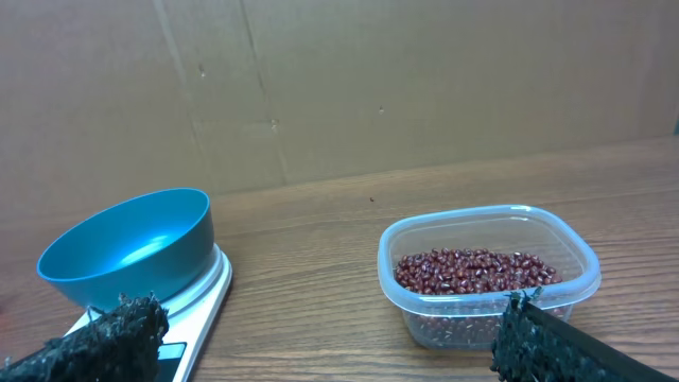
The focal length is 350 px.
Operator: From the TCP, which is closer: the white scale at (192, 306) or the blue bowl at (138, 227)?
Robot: The white scale.
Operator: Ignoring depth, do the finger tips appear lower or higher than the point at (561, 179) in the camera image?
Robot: Lower.
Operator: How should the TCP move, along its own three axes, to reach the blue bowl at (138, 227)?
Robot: 24.9 cm to the left, 14.9 cm down, 29.5 cm forward.
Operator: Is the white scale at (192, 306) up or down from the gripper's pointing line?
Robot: Down.
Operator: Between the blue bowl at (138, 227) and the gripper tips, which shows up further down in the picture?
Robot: The gripper tips.
